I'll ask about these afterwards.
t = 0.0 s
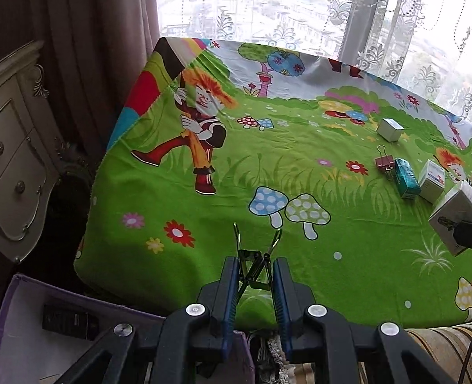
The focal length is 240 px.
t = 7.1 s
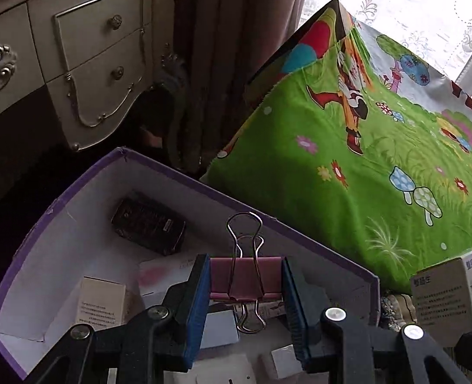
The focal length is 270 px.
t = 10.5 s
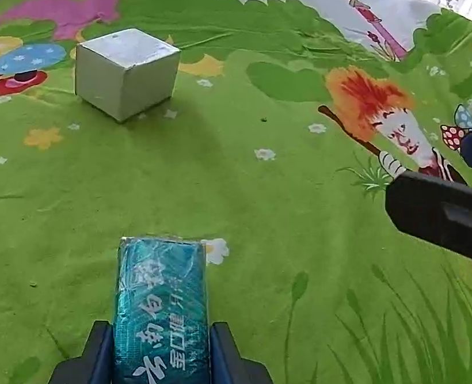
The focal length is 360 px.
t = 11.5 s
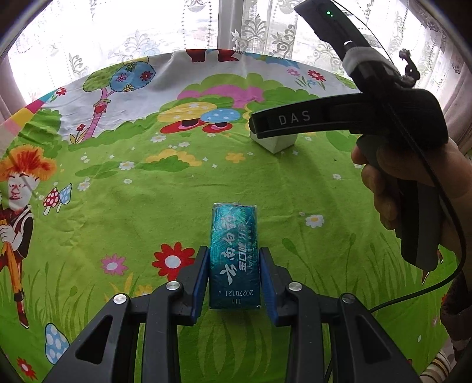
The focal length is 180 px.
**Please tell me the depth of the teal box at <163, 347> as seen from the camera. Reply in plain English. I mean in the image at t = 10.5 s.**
Its depth is about 9.9 centimetres.

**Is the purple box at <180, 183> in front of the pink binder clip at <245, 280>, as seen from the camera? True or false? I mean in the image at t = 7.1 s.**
False.

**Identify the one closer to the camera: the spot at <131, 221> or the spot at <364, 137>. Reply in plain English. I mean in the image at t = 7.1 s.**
It's the spot at <131, 221>.

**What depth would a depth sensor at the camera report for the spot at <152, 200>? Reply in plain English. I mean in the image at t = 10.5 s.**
Depth: 16.2 centimetres.

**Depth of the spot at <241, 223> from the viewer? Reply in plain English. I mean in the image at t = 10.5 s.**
16.9 centimetres.

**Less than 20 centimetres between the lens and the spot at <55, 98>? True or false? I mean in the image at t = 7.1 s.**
False.

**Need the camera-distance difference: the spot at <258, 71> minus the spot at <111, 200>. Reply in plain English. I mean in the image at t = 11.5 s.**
The spot at <258, 71> is 12.6 centimetres farther back.

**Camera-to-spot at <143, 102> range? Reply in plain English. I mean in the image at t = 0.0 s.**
29.5 centimetres.

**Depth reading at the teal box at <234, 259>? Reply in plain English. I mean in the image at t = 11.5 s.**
Roughly 10.7 centimetres.

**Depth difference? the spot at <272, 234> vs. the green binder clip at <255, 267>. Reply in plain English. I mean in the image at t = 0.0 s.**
14.8 centimetres farther.

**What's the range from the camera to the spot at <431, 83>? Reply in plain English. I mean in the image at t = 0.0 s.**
Somewhere near 51.4 centimetres.

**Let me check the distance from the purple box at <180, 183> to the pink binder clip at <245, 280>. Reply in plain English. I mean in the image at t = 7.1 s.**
They're about 16.1 centimetres apart.

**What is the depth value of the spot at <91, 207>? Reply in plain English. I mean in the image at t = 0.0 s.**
About 23.6 centimetres.

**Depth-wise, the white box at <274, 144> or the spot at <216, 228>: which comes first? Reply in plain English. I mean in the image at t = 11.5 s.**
The spot at <216, 228> is in front.

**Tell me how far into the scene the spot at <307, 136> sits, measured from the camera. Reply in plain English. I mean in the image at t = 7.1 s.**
27.2 centimetres from the camera.

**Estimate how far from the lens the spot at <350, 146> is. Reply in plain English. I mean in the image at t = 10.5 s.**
That's 23.7 centimetres.

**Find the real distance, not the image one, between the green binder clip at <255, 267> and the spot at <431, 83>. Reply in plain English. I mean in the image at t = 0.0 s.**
My estimate is 81.7 centimetres.

